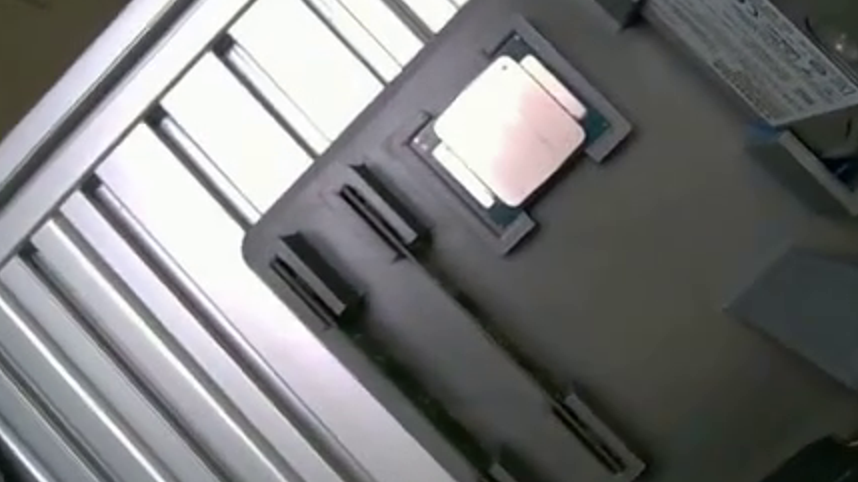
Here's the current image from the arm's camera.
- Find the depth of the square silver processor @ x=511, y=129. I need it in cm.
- approximately 27.1 centimetres
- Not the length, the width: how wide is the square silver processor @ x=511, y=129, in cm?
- approximately 4.3 centimetres
